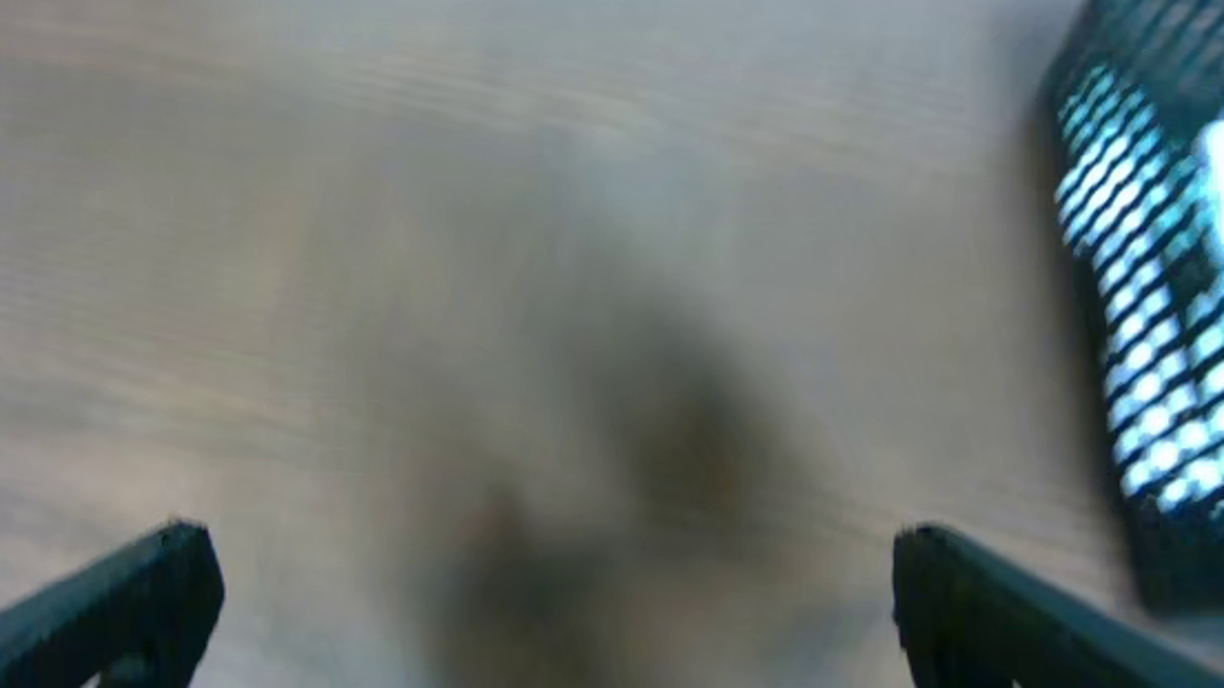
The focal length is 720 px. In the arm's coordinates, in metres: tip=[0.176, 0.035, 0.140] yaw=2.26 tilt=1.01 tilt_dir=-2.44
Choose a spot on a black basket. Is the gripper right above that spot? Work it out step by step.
Black basket: pixel (1176, 453)
Where the gripper would land: (549, 669)
Gap right in the image ≈ 0.207 m
Gap up in the image ≈ 0.063 m
Image right, in the arm's axes = (cos(yaw), sin(yaw)) = (cos(2.26), sin(2.26)) = (-0.636, 0.772)
Image up, in the arm's axes = (-sin(yaw), cos(yaw)) = (-0.772, -0.636)
Move = gap right × image right + gap up × image up = 0.207 × (-0.636, 0.772) + 0.063 × (-0.772, -0.636) = (-0.180, 0.120) m
New position = tip + move = (0.176, 0.035) + (-0.180, 0.120) = (-0.004, 0.155) m
Length of the move = √((-0.180)² + 0.120²) = 0.216 m
Lined up (within 0.02 m)? 0.216 ≥ 0.02, so no
